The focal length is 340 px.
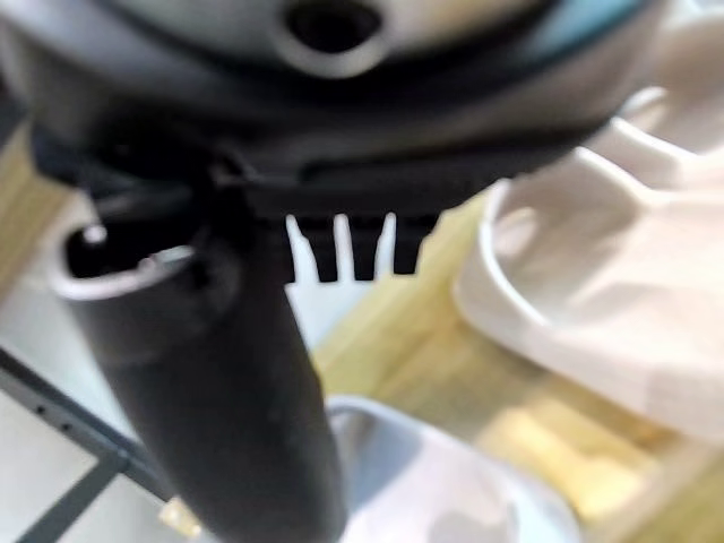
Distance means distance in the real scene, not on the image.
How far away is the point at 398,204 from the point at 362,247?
5.7 cm

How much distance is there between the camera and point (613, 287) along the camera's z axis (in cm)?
15.9

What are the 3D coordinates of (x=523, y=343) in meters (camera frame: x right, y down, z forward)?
(0.085, 0.032, 0.179)

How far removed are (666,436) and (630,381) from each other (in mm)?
24

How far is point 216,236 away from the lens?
63mm

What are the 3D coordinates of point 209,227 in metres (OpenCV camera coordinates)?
(-0.028, -0.010, 0.062)

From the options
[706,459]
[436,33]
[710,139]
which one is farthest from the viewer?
[710,139]

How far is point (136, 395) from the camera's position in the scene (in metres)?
0.064

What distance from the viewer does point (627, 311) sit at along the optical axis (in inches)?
5.84

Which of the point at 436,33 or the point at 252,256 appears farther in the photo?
the point at 252,256

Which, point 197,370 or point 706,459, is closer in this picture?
point 197,370

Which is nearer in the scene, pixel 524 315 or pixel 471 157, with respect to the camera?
pixel 471 157

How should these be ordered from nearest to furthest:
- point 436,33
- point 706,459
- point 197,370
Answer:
point 436,33 < point 197,370 < point 706,459

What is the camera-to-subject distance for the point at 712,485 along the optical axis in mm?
115

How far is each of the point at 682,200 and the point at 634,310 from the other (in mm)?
62

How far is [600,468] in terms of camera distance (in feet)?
0.468

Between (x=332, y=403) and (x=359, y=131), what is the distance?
20.5 cm

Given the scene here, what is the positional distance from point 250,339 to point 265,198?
0.027m

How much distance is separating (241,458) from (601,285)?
0.565ft

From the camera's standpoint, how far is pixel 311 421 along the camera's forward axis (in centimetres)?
8.4

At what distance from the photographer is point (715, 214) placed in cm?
14.6

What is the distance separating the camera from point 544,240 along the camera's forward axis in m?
0.196

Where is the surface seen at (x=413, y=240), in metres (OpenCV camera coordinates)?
(0.018, -0.015, 0.115)
